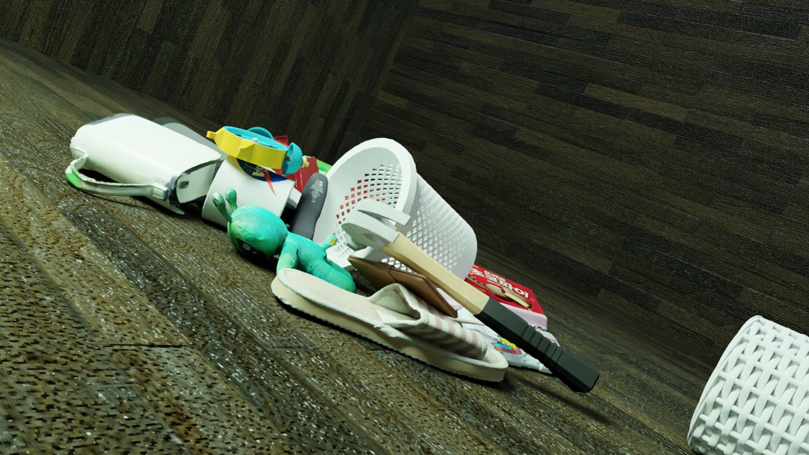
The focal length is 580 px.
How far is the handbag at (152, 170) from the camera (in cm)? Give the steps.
Edge pixels: (70, 142), (214, 177)
Real size ≈ 17.9 cm
Size in the image = √((214 - 70)² + (177 - 142)²) = 148 px
Distance = focal length × real size / size in the image = 580 × 17.9 / 148 = 70.1 cm
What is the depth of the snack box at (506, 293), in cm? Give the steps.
Edge pixels: (471, 268), (547, 320)
Real size ≈ 16.5 cm
Size in the image = √((547 - 471)² + (320 - 268)²) = 92 px
Distance = focal length × real size / size in the image = 580 × 16.5 / 92 = 104.0 cm
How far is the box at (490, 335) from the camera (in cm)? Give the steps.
Edge pixels: (442, 296), (558, 342)
Real size ≈ 17.0 cm
Size in the image = √((558 - 442)² + (342 - 296)²) = 125 px
Distance = focal length × real size / size in the image = 580 × 17.0 / 125 = 78.9 cm
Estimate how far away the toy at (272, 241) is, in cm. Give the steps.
Edge pixels: (214, 193), (355, 290)
Real size ≈ 19.9 cm
Size in the image = √((355 - 214)² + (290 - 193)²) = 171 px
Distance = focal length × real size / size in the image = 580 × 19.9 / 171 = 67.5 cm
